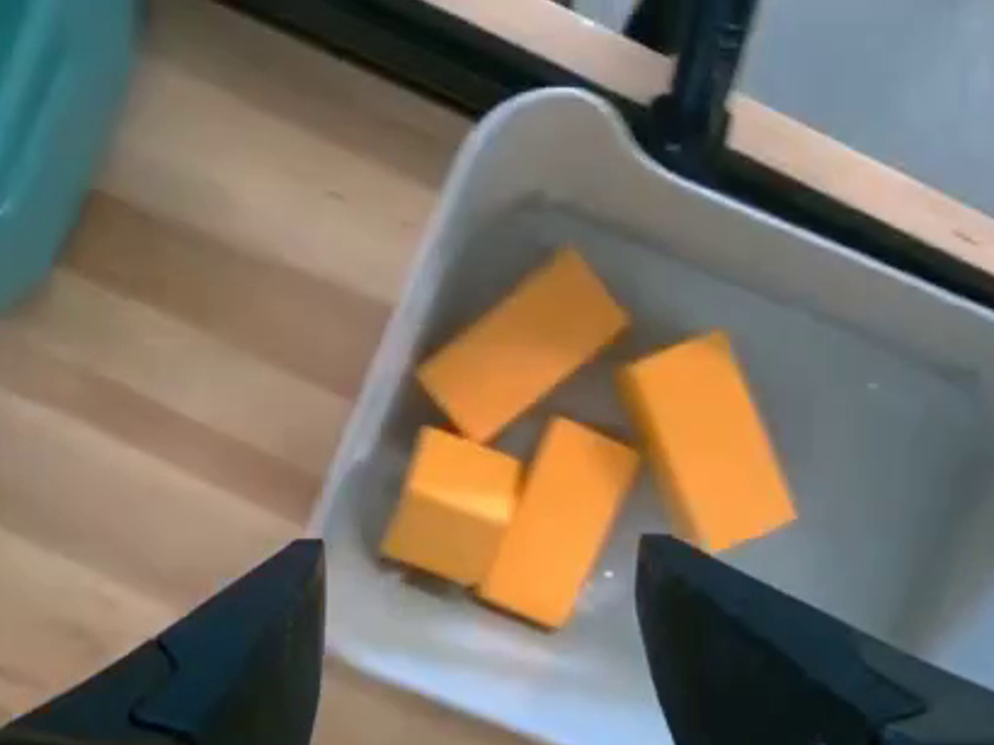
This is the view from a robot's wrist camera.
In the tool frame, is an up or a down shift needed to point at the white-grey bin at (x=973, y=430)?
Down.
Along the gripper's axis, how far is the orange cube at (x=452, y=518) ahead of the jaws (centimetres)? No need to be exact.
10 centimetres.
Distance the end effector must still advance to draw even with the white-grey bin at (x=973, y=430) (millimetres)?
144 millimetres.
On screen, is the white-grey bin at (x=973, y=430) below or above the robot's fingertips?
Above.
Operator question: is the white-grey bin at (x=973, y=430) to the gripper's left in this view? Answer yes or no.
No.
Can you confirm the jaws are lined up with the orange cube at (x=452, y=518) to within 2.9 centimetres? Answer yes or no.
No.
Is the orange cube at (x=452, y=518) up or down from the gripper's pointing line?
Down.
